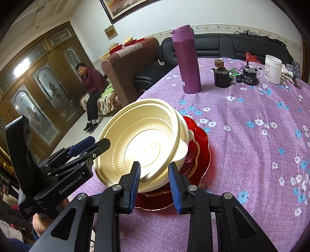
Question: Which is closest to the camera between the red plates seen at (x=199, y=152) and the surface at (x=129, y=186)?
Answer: The nearer one is the surface at (x=129, y=186).

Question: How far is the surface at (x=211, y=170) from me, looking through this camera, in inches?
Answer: Somewhere near 7.3 in.

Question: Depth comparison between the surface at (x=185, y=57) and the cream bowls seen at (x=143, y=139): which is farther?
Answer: The surface at (x=185, y=57).

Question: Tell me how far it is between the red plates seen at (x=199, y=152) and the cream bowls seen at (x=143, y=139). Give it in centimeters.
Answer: Best guess: 9.8 cm.

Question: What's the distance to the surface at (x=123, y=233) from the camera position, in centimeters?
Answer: Roughly 14.6 cm from the viewpoint.

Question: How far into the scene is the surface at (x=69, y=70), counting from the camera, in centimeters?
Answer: That's 200.3 cm.

